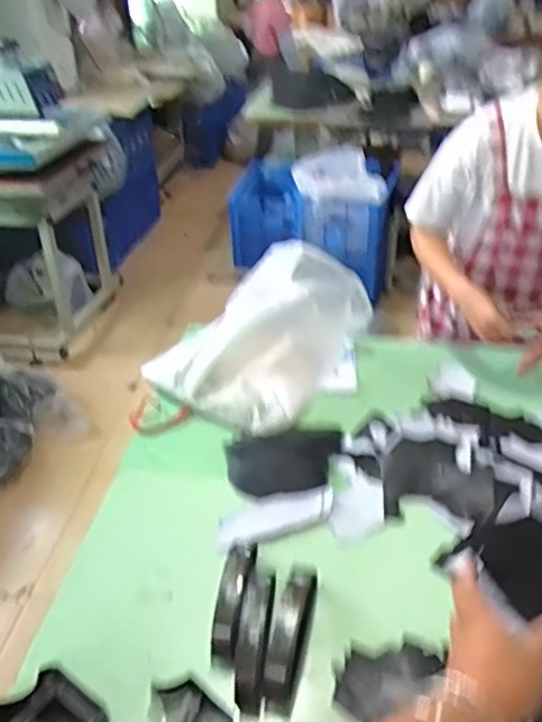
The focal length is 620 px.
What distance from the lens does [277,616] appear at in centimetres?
82.9

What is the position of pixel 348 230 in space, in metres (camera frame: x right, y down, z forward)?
(0.345, -0.581, 2.762)

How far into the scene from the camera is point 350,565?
3.139ft

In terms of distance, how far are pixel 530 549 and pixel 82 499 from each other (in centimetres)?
176.9

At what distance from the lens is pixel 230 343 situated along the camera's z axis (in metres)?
1.300

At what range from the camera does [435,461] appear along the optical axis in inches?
43.57

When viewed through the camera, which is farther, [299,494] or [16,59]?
[16,59]

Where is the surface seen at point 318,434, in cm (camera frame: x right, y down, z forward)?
(9.2, 14.2, 121.9)

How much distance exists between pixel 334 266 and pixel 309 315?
17.1 cm

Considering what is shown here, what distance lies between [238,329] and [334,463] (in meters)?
0.355

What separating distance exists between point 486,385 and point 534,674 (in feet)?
3.163

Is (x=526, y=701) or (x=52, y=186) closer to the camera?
(x=526, y=701)

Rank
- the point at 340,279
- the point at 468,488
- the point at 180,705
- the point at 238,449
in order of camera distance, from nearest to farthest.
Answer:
1. the point at 180,705
2. the point at 468,488
3. the point at 238,449
4. the point at 340,279

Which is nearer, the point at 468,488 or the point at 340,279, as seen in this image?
the point at 468,488

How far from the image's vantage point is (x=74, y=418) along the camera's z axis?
2.221 metres

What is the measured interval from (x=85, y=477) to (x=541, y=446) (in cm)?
166.4

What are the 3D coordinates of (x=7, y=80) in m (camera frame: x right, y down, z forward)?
(-0.953, -1.016, 2.218)

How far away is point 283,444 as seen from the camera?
117.6 cm

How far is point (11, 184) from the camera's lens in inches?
84.88

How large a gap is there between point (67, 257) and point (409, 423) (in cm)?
205.0

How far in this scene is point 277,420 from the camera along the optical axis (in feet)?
3.949

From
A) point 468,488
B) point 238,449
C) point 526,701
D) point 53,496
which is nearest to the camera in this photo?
point 526,701

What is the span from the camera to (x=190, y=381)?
130.0 cm
